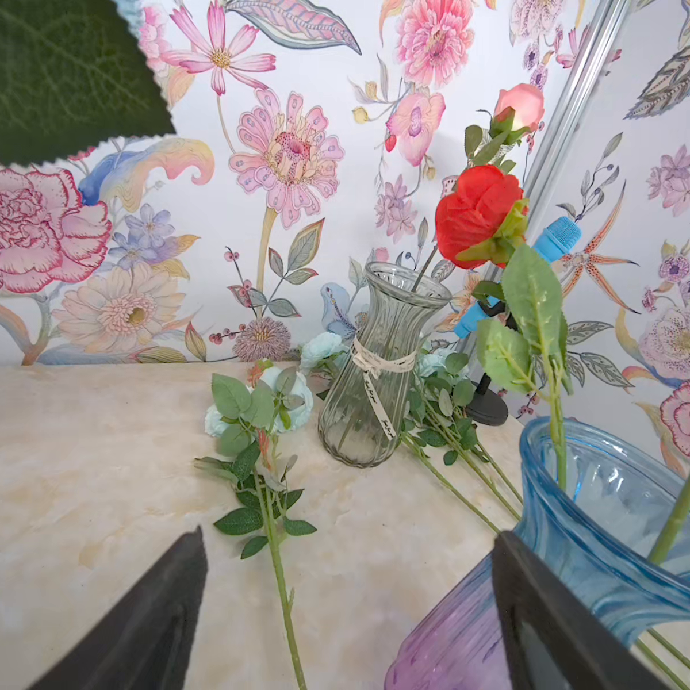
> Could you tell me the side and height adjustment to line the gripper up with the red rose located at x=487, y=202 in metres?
right 0.098, up 0.043
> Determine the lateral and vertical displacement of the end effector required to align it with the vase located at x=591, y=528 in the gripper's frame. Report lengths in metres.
right 0.092, down 0.039
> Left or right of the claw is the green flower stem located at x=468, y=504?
right
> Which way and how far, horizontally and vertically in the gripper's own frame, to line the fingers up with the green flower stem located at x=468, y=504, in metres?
right 0.139, down 0.282
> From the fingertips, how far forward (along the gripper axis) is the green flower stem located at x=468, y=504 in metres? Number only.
0.260
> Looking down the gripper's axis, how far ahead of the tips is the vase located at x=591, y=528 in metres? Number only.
0.038
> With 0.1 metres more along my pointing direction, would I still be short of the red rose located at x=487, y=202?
yes
